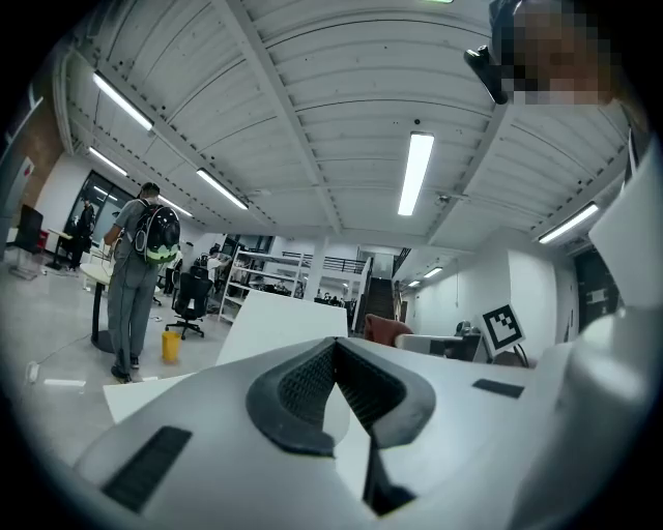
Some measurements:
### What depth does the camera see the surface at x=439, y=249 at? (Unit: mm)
roughly 3044 millimeters

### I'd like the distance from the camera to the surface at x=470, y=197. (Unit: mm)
roughly 1541 millimeters

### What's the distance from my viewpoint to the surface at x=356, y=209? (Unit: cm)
roughly 286 centimeters

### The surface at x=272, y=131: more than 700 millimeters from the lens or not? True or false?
true

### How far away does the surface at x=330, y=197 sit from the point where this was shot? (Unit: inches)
roughly 105 inches

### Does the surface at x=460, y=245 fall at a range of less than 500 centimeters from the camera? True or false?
true

